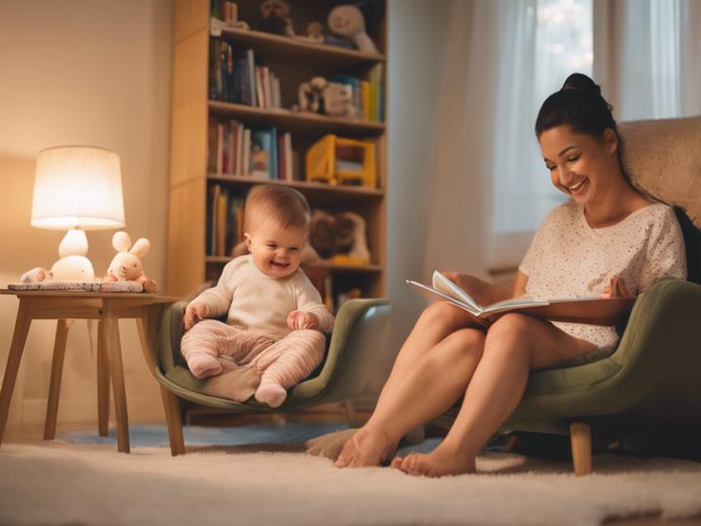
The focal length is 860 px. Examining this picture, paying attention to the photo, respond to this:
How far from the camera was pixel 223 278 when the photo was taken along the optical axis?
8.26 ft

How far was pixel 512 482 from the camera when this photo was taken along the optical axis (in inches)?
66.4

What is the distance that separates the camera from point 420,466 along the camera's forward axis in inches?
68.5

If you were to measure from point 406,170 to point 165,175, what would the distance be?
4.06 feet

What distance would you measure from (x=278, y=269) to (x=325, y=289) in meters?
1.20

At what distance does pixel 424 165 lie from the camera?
438 centimetres

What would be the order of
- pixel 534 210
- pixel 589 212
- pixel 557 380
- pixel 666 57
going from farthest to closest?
1. pixel 534 210
2. pixel 666 57
3. pixel 589 212
4. pixel 557 380

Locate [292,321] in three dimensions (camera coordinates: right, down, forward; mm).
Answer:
(-154, 157, 2318)

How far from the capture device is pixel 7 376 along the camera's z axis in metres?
2.42

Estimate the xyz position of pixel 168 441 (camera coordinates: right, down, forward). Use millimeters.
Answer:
(-567, 557, 2718)

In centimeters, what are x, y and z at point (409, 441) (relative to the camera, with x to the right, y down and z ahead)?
(17, 51, 246)

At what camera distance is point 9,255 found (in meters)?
3.41

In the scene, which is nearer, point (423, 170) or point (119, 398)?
point (119, 398)

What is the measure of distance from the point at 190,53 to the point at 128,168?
1.79 ft

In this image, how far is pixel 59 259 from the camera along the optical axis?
339 cm

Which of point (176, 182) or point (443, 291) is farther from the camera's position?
point (176, 182)

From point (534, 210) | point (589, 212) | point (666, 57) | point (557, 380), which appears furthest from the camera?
point (534, 210)

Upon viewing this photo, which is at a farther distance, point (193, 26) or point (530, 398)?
point (193, 26)

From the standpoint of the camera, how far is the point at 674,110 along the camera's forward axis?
3103mm

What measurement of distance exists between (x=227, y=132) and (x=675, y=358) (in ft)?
7.51

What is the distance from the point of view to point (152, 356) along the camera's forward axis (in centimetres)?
236

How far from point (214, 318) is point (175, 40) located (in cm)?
176

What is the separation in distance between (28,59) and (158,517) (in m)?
2.66
